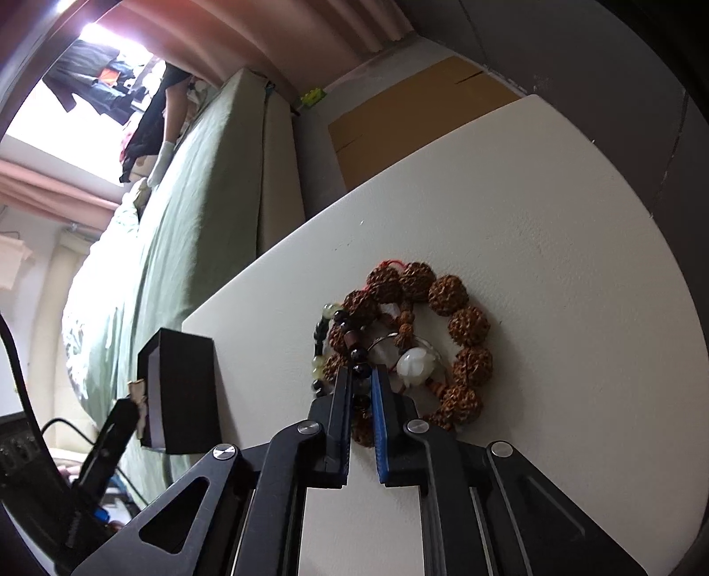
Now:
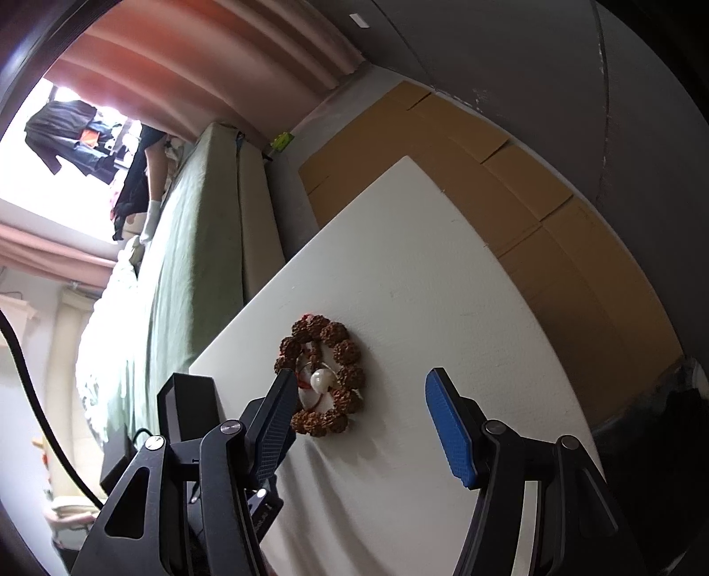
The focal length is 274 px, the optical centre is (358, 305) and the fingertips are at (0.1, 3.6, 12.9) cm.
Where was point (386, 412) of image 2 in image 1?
[519, 425]
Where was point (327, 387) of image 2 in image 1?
[426, 379]
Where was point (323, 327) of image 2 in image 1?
[433, 280]
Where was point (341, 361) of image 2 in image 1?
[466, 339]
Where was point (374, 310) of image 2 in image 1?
[511, 267]
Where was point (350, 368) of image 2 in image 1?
[482, 353]
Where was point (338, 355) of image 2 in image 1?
[465, 328]
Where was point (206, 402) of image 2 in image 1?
[201, 368]
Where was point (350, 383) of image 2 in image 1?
[479, 377]
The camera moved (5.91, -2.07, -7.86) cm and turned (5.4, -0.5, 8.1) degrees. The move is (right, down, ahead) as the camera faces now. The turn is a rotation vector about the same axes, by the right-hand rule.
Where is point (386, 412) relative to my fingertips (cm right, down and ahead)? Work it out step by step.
Match in image 1: (519, 425)
Lens distortion: too large to triangulate
Depth ≈ 16.8 cm
Right of the camera ≈ 1.8 cm
Down from the camera ≈ 7.0 cm
From the fingertips = (right, down, depth) - fingertips = (1.8, 7.0, 16.8) - (0.1, 3.6, 12.9) = (1.7, 3.4, 3.9) cm
Is that point where the fingertips would close? no
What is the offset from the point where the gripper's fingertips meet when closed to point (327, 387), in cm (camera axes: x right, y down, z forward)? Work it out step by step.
Match in image 1: (426, 379)
Lens distortion: small
Corrected for the turn = (426, 379) rotated by (-5.4, 0.5, -8.1) degrees = (442, 397)
Shift in x = 442 - 327 = 115 px
Pixels from centre = 442 - 358 = 84 px
Depth = (focal length * move right - pixels from centre * move ahead) / shift = (274 * 5.91 - 84 * (-7.86)) / 115 = (1619.34 - (-660.24)) / 115 = 2279.58 / 115 = 19.8 cm
Right of the camera ≈ -2.3 cm
Down from the camera ≈ 6.2 cm
From the fingertips = (right, down, depth) - fingertips = (-2.3, 6.2, 19.8) - (0.1, 3.6, 12.9) = (-2.4, 2.6, 6.9) cm
Is that point where the fingertips would close? no
